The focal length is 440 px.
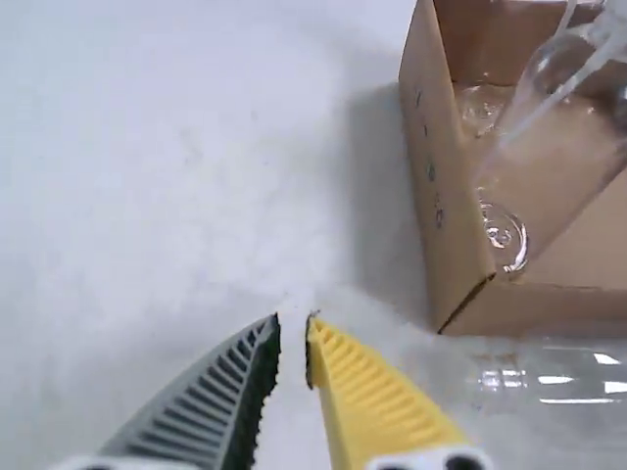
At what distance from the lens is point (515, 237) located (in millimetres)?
198

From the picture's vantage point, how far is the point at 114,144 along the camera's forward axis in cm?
20.9

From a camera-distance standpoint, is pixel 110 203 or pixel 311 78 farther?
pixel 311 78

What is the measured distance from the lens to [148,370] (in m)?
0.161

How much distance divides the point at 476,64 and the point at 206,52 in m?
0.146

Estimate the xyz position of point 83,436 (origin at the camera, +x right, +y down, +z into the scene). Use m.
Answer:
(-0.078, 0.068, 0.150)

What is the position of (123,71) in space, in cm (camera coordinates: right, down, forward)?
(-10.0, -8.6, 23.2)

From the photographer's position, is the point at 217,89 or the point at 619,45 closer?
the point at 619,45

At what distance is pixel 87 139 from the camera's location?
8.27 inches

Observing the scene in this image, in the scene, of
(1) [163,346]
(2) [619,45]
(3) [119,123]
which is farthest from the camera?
(3) [119,123]

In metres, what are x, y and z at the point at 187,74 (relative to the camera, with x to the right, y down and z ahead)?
(-0.067, -0.085, 0.234)

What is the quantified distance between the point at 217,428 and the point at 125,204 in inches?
5.48

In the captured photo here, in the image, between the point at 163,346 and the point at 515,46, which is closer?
the point at 163,346

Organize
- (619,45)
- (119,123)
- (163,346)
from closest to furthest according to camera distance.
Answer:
(619,45)
(163,346)
(119,123)

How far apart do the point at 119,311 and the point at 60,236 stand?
0.145 feet

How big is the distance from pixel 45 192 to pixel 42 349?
0.232 feet

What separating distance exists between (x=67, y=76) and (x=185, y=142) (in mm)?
77

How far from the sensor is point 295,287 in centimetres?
18.1

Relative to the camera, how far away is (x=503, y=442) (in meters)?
0.158

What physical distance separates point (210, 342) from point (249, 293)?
24mm

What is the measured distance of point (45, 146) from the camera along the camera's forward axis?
8.13 inches

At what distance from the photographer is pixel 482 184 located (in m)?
0.211

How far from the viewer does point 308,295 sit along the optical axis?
180mm
